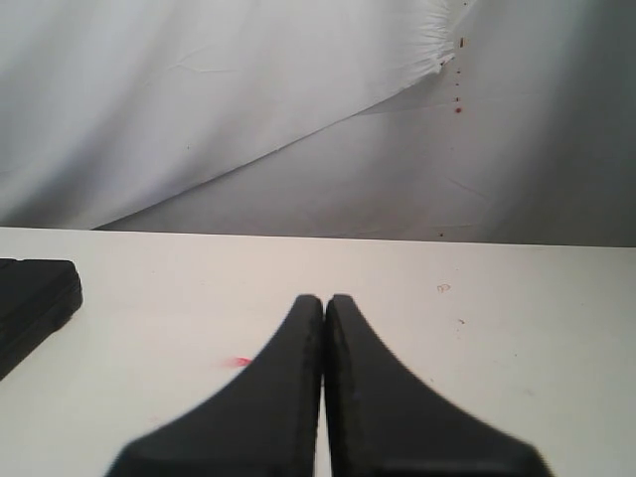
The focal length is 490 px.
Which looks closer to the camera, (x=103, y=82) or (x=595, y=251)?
(x=595, y=251)

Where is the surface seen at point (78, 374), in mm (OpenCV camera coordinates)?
(-222, 145, 459)

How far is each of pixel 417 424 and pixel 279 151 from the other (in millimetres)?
891

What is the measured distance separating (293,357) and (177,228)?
985mm

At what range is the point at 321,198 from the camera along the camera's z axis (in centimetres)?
96.8

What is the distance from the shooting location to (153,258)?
2.220 feet

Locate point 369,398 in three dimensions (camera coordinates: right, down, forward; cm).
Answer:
(0.7, 2.6, 7.1)

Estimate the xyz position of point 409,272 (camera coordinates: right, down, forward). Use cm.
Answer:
(11.7, 6.9, 61.6)

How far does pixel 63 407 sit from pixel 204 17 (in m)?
0.663

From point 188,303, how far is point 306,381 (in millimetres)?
518

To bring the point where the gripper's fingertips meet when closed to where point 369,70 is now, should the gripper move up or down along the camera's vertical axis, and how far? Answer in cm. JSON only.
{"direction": "up", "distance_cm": 29.2}

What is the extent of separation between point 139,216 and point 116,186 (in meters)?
0.075

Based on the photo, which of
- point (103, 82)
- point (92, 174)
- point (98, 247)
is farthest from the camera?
point (92, 174)

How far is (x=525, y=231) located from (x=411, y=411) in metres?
0.972

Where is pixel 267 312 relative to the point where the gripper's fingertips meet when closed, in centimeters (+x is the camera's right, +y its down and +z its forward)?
(-5.6, 7.1, 42.2)

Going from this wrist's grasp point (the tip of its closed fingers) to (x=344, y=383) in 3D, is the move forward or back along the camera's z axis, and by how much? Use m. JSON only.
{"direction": "back", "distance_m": 0.043}

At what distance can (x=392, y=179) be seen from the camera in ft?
3.079

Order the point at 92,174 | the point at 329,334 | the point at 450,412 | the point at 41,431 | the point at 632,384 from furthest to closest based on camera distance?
the point at 92,174 → the point at 632,384 → the point at 41,431 → the point at 329,334 → the point at 450,412

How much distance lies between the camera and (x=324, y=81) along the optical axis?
2.864ft

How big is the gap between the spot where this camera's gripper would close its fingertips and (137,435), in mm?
333

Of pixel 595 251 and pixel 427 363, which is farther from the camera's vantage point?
pixel 595 251

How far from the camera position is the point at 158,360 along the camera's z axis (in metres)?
0.474

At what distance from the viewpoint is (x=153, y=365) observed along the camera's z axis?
0.468 metres

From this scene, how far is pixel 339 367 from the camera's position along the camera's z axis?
84 mm

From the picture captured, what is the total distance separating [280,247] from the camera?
2.287 feet

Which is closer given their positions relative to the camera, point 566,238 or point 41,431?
point 41,431

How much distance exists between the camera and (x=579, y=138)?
875mm
